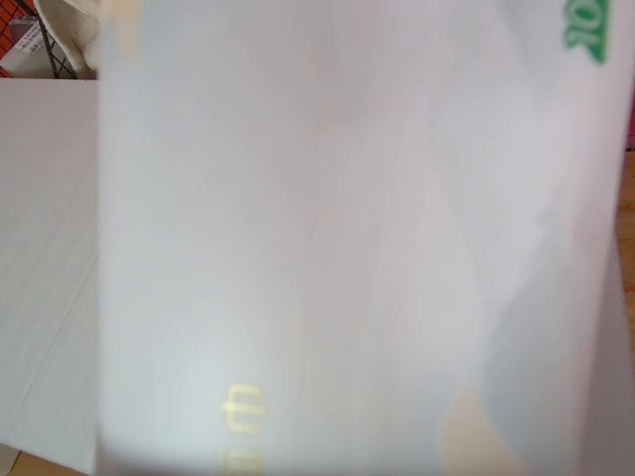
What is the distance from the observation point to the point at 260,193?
5.5 cm

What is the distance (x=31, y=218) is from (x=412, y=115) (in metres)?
0.251

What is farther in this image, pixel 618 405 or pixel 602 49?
pixel 618 405

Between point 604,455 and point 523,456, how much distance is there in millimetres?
95

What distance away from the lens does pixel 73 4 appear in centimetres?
30.5

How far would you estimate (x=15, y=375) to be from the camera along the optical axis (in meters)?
0.187

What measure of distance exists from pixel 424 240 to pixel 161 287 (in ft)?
0.132

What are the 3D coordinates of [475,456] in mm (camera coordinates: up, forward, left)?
(-30, 57, -24)

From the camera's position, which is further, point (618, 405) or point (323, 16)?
point (618, 405)

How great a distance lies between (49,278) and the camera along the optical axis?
207 mm

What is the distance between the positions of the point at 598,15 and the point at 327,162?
0.042 meters

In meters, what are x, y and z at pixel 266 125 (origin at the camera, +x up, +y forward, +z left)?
(0.015, 0.054, 0.007)

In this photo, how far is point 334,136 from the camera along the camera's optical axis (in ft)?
0.174

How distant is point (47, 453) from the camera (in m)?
0.165

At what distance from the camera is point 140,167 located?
5.7 centimetres

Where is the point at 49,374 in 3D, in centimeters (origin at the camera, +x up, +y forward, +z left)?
(-5.8, 18.4, 12.2)

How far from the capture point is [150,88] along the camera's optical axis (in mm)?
55

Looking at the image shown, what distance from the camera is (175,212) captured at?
2.26 inches

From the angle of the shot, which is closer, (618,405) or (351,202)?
(351,202)

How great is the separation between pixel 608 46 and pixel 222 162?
2.22 inches

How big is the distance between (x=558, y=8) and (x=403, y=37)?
21mm
